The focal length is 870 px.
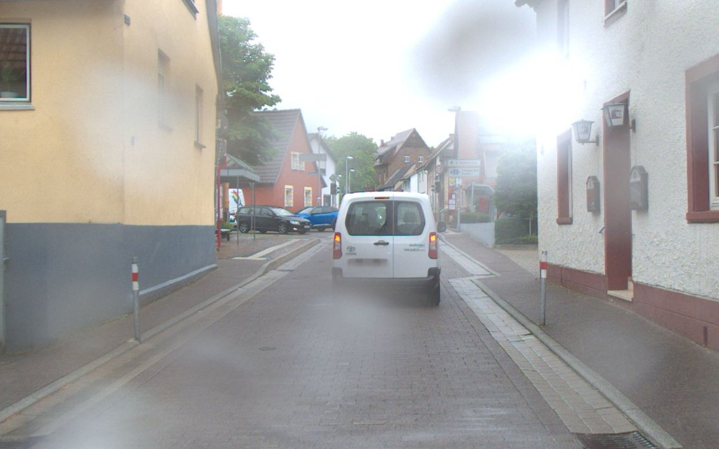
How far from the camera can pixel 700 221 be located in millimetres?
9159

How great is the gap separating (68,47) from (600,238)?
8.39 meters

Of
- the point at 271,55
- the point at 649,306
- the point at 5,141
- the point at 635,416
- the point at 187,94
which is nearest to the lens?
the point at 635,416

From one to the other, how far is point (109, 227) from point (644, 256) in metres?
7.17

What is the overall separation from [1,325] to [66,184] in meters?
3.16

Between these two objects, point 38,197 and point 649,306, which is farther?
point 38,197

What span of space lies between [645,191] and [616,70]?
250 centimetres

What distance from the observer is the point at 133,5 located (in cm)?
1292

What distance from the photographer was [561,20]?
53.3ft

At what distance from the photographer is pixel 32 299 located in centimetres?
997

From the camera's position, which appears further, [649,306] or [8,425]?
[649,306]

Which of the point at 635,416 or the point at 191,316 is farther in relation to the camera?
the point at 191,316

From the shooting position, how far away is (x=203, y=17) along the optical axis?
1900 centimetres

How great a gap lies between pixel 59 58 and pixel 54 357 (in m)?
4.89

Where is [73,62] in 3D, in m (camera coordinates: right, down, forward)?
(-4.08, -2.20, 12.52)

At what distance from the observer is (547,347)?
9.77 meters

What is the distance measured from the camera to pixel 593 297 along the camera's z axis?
1348 centimetres

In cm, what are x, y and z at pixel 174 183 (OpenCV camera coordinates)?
(-335, -72, 1588)

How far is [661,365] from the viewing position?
812 centimetres

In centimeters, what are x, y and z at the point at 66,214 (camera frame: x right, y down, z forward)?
(-418, -14, 1258)

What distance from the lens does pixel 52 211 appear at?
41.3 ft

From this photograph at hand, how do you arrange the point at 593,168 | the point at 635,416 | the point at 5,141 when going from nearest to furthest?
the point at 635,416
the point at 5,141
the point at 593,168

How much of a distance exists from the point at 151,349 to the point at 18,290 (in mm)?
1613
